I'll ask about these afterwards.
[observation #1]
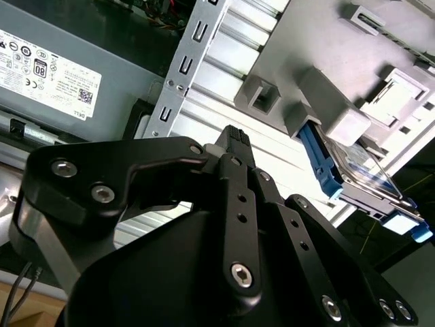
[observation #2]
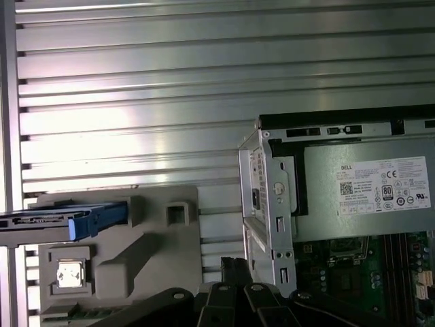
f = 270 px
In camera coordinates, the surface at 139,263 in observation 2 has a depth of 28.4 cm.
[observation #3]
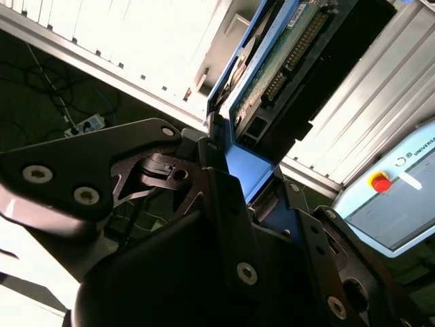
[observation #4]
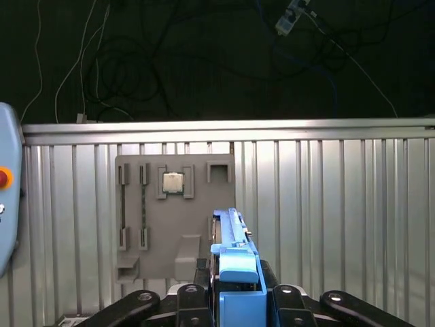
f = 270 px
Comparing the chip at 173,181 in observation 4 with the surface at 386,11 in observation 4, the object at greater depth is the surface at 386,11 in observation 4.
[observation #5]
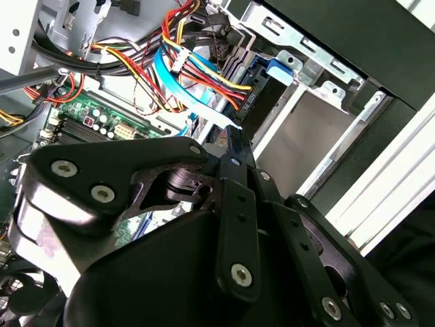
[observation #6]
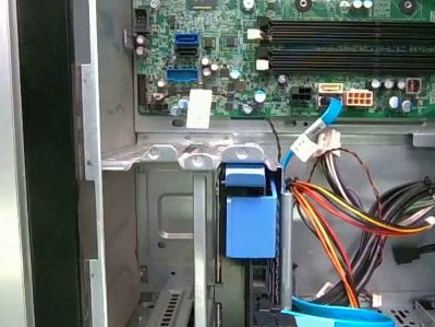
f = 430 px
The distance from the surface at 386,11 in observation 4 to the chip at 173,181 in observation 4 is 148.9 cm.
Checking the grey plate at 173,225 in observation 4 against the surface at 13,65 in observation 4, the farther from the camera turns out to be the surface at 13,65 in observation 4.
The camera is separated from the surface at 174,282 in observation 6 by 34.2 cm.
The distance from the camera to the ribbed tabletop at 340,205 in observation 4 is 48.5 cm.
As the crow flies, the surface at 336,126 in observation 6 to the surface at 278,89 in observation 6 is 5.2 cm.
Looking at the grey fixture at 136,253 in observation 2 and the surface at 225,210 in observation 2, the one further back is the surface at 225,210 in observation 2.
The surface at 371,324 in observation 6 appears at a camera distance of 18.2 cm.
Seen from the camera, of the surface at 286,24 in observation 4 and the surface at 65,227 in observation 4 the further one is the surface at 286,24 in observation 4.
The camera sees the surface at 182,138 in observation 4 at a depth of 47.5 cm.
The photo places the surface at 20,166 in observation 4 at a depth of 43.8 cm.
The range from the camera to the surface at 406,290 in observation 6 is 33.7 cm.
